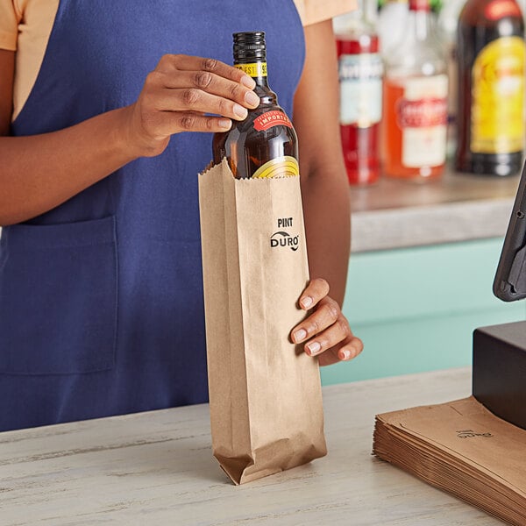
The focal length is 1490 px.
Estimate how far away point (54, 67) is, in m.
1.712
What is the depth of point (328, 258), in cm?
180.7
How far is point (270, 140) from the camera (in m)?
1.345
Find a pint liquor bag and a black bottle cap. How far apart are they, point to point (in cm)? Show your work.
Pint liquor bag: pixel (257, 326), depth ≈ 134.2 cm
Black bottle cap: pixel (250, 47), depth ≈ 132.2 cm
Offset across the image ≈ 24.8 cm
Depth offset = 134.2 - 132.2 = 2.0 cm
Distance = √(offset across the image² + depth offset²) = √(24.8² + 2.0²) = 24.9 cm
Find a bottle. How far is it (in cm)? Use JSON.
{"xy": [261, 123], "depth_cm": 133.3}
